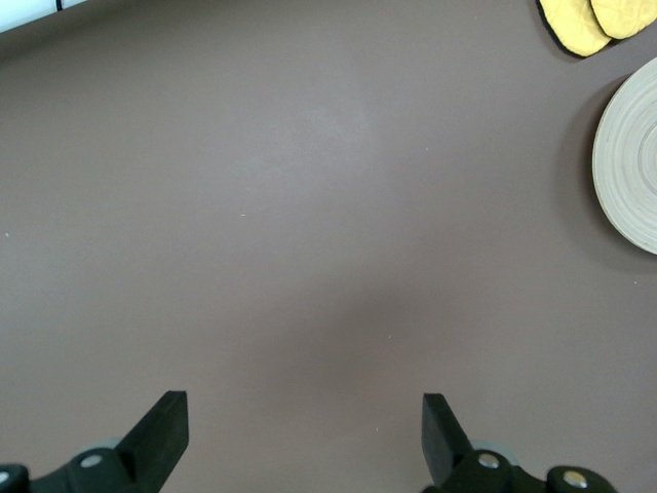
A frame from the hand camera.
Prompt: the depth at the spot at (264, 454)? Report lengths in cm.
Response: 61.4

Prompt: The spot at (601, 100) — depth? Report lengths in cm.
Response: 56.8

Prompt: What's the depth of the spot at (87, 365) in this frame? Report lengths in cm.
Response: 58.9

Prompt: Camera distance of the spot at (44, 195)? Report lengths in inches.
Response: 22.0

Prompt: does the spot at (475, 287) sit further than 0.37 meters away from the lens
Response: yes

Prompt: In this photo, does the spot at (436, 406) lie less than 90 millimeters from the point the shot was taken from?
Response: no

